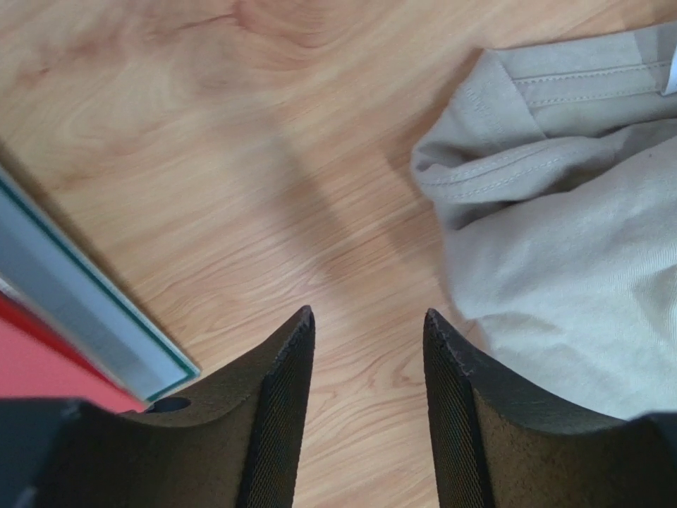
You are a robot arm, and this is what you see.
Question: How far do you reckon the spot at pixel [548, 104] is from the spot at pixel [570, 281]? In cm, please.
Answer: 7.6cm

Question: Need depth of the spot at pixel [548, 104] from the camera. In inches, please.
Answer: 7.1in

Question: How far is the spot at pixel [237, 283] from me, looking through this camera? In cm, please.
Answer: 21.5cm

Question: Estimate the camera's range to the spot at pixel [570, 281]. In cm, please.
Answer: 15.3cm

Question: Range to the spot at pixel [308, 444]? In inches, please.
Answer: 9.9in

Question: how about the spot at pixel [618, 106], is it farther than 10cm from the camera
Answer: Yep

